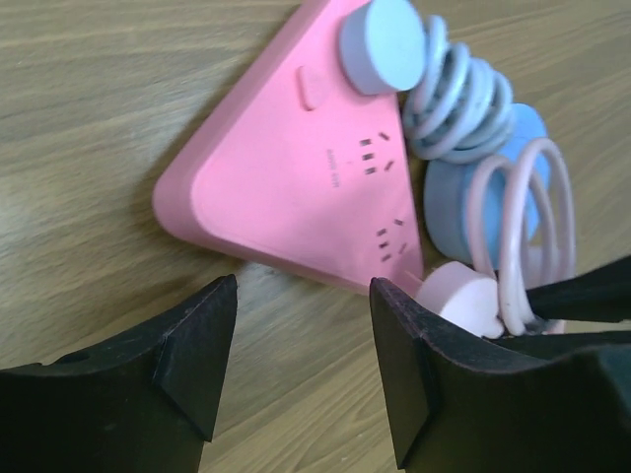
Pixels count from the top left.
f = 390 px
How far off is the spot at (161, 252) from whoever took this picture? 16.1 centimetres.
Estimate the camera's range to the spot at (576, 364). 3.7 centimetres.
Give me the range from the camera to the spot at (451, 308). 14.9 centimetres.
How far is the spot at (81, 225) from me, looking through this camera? 14.4 centimetres.
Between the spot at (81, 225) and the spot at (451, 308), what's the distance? 14.5 centimetres.
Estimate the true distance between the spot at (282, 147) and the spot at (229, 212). 3.2 centimetres.
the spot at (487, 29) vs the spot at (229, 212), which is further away The spot at (487, 29).
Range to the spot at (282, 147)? 14.2 centimetres.
